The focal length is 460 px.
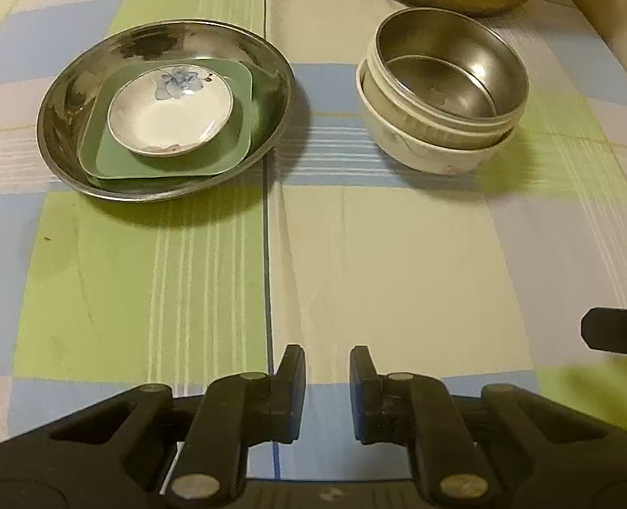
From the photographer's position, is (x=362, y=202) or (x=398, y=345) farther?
(x=362, y=202)

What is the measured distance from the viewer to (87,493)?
0.055 meters

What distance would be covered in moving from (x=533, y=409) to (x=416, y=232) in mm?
251

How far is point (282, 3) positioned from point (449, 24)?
0.755 ft

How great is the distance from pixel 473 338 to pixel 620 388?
0.427 ft

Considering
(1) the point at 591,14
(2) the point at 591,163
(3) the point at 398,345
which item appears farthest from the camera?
(1) the point at 591,14

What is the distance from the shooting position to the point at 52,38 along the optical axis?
41.5 cm

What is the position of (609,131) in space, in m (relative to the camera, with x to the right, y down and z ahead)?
(0.320, -0.132, 0.407)

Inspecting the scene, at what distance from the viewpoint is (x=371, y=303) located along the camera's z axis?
30.0 cm

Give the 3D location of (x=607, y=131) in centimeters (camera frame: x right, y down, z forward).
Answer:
(31.6, -13.2, 40.6)

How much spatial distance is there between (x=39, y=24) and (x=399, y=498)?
59.5 centimetres

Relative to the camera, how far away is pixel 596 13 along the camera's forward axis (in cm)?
51.4

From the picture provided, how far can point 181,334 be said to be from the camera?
28.0cm

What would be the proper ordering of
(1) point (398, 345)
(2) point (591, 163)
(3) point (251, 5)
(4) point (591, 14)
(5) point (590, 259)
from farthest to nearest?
1. (4) point (591, 14)
2. (3) point (251, 5)
3. (2) point (591, 163)
4. (5) point (590, 259)
5. (1) point (398, 345)

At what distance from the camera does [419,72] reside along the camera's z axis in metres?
0.334

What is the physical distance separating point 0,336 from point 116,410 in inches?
10.00

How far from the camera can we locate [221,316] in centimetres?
28.9

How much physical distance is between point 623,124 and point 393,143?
12.64 inches

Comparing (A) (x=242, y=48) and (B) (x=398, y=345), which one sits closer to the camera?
(B) (x=398, y=345)

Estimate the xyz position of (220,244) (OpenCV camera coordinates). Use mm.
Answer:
(-64, -7, 313)

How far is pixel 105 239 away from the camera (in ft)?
1.006

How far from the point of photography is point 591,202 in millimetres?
356

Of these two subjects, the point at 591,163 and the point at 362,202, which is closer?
the point at 362,202
